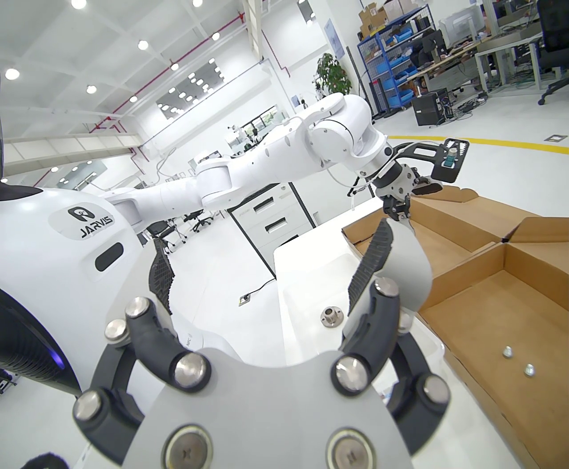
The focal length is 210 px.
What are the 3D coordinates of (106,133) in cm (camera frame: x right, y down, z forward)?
(-460.1, -257.2, 576.8)

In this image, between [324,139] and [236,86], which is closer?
[324,139]

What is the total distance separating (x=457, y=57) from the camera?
2.81 m

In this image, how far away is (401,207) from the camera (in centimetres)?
39.7

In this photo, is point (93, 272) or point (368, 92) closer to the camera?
point (93, 272)

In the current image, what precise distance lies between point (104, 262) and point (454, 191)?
37.03 inches

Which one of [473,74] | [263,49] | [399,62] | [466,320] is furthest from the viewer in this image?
[263,49]

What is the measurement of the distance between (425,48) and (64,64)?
6.12 meters

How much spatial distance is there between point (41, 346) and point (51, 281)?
0.294 feet

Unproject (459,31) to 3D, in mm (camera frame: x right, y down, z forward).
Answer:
(2673, -2805, 2691)

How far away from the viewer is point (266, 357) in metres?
1.32

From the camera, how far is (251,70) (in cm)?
569.1

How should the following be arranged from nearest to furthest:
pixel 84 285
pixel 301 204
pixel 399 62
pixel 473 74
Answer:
pixel 84 285, pixel 301 204, pixel 473 74, pixel 399 62

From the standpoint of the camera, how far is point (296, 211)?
3.712 ft

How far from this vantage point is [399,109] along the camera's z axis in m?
4.33

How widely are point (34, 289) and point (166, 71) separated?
23.624 feet

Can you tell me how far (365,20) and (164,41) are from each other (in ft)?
13.59

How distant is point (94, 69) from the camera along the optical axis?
4.17 meters

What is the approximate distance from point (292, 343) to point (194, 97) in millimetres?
7088

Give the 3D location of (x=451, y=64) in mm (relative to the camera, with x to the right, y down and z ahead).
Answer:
(2650, -2422, 2894)

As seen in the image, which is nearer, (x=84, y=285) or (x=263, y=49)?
(x=84, y=285)

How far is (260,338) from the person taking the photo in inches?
58.47

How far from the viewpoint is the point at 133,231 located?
0.42 meters
